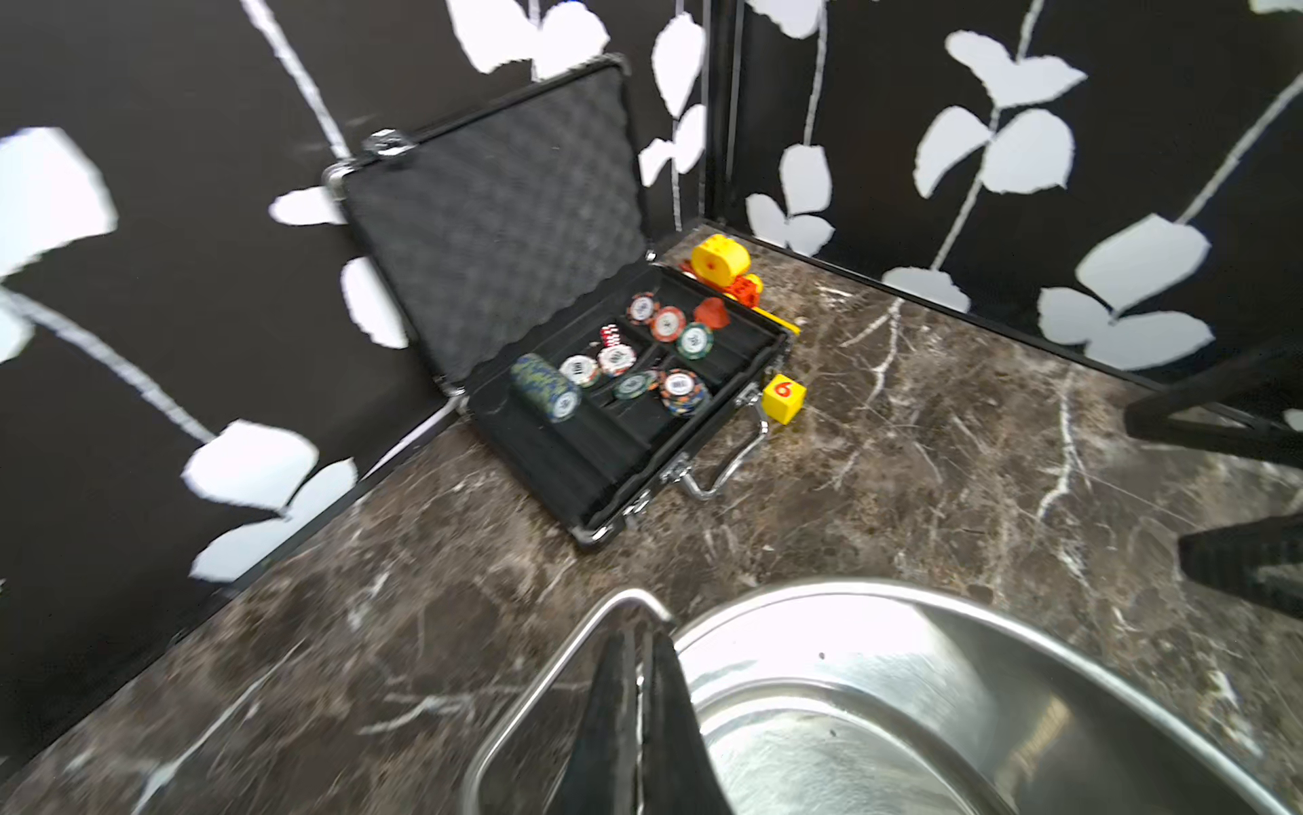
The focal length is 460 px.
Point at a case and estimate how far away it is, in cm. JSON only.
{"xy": [495, 213], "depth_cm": 41.4}
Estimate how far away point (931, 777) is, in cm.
27.0
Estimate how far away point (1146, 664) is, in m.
0.30
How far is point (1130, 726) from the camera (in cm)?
16.0
